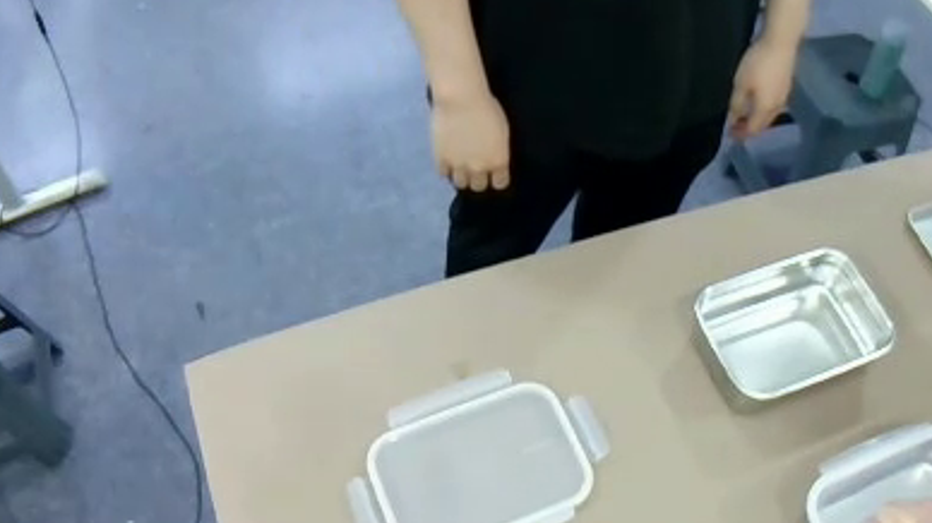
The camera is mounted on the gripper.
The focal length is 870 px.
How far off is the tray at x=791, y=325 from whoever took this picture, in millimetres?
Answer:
I'd estimate 883 mm.
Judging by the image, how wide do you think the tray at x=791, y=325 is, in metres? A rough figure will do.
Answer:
Approximately 0.13 m.
